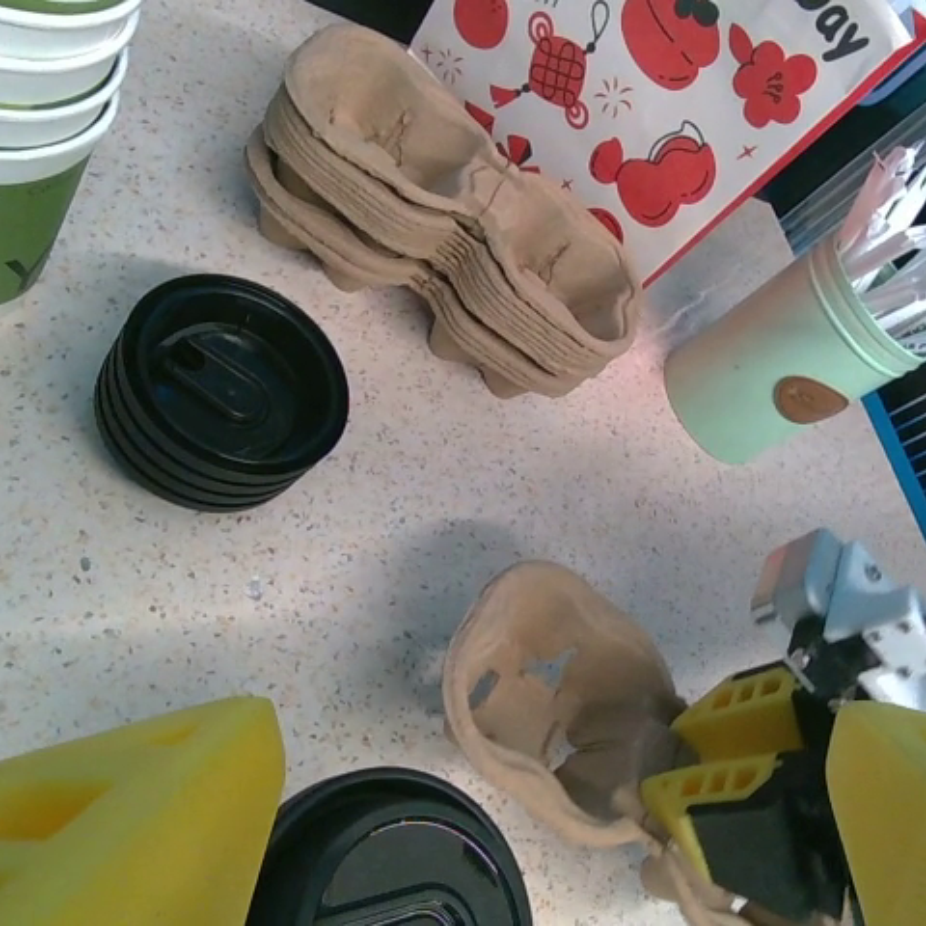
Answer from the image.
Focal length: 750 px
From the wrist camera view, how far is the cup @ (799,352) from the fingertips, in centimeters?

Close to 44.3 cm.

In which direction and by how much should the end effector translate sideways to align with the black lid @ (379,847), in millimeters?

Looks like 43 mm left.

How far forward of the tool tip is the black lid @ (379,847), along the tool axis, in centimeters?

Still 5.2 cm.

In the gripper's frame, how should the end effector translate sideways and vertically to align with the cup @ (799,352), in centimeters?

It's 15.8 cm right and 8.6 cm down.

